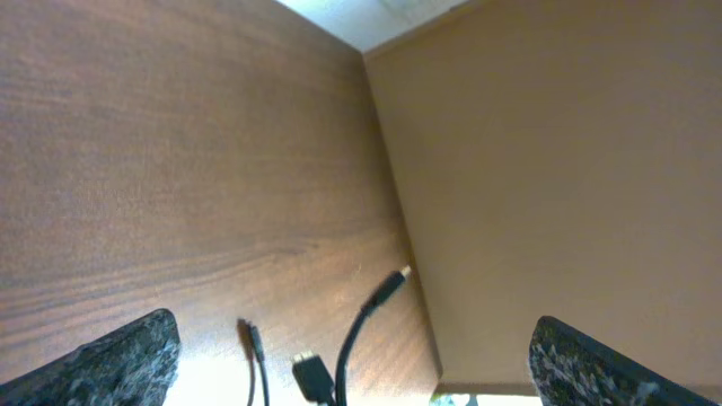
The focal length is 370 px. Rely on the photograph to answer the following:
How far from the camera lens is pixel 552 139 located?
73.7 centimetres

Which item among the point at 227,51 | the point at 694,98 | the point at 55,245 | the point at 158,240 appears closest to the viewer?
the point at 55,245

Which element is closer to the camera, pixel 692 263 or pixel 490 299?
pixel 692 263

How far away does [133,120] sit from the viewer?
35.1 centimetres

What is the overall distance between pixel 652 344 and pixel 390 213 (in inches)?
21.82

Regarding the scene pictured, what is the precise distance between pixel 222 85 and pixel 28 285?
303mm

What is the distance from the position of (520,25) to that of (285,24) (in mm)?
480

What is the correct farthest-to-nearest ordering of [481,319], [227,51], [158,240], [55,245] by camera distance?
[481,319], [227,51], [158,240], [55,245]

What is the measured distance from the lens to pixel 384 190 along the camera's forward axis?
2.702 feet

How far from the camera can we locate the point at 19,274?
0.827 ft

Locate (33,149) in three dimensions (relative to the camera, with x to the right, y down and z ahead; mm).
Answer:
(-251, -41, 276)

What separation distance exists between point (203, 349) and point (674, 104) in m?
0.829

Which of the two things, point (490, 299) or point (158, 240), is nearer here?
point (158, 240)

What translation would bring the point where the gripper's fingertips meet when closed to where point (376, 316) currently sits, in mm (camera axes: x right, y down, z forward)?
(27, 170, 567)

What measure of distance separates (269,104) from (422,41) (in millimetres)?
477

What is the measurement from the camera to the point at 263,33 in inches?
22.37

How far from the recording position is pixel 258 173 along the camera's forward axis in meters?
0.485

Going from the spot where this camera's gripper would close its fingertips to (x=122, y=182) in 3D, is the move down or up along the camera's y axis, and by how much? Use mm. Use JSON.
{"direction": "up", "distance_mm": 53}

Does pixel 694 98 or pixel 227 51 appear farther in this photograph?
pixel 694 98

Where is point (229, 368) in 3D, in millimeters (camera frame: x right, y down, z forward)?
(-137, 170, 377)

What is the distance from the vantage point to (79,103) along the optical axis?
312 millimetres

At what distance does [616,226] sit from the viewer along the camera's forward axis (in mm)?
694

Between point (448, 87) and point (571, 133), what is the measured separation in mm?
274

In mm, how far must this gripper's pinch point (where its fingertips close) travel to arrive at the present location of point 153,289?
302

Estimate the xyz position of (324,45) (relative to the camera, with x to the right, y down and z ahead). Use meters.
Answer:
(-0.076, -0.320, 0.739)

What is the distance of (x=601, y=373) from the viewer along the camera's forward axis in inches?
2.78

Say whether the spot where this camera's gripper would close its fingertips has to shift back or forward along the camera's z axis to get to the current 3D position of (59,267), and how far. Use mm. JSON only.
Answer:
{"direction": "forward", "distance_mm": 177}
